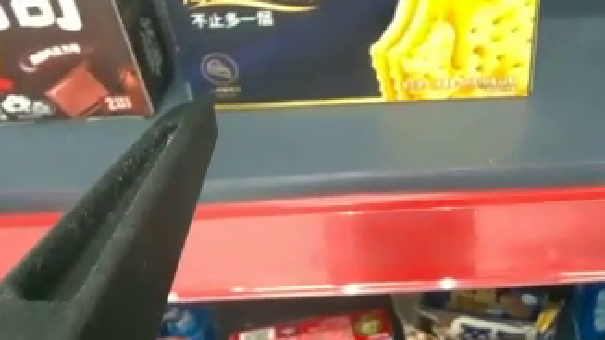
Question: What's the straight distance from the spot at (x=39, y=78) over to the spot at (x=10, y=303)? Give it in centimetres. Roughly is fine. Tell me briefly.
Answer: Straight line: 25 centimetres.

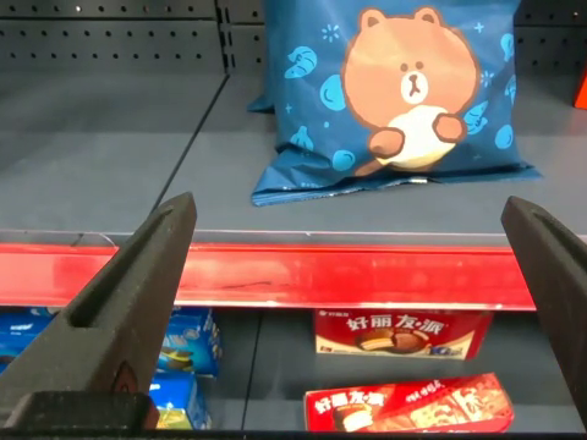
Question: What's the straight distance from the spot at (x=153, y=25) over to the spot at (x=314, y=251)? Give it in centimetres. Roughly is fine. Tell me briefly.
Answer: Straight line: 36 centimetres.

